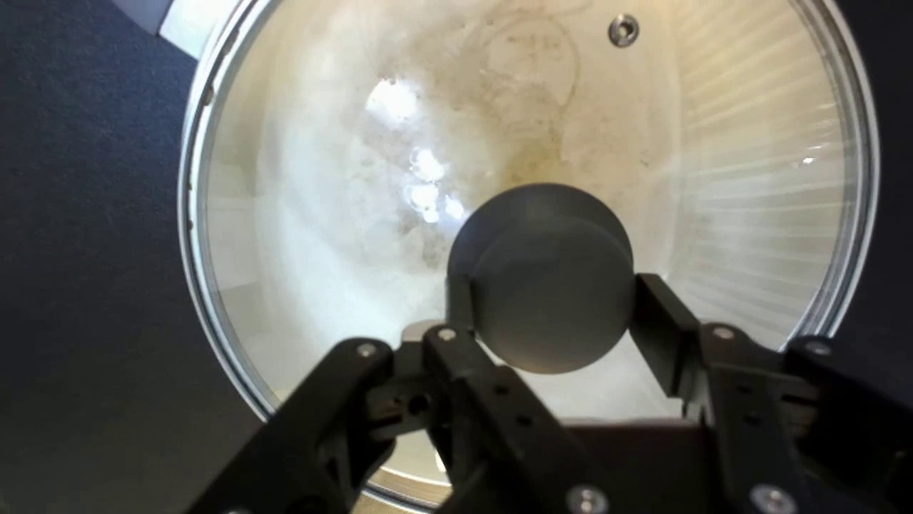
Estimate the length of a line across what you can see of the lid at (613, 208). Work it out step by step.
Real size ≈ 26.7 cm
Endpoints: (180, 208), (874, 208)
Apparent size = 874 − 180 = 694 px
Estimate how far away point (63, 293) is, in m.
0.285
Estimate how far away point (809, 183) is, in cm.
21.5
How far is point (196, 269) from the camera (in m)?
0.202
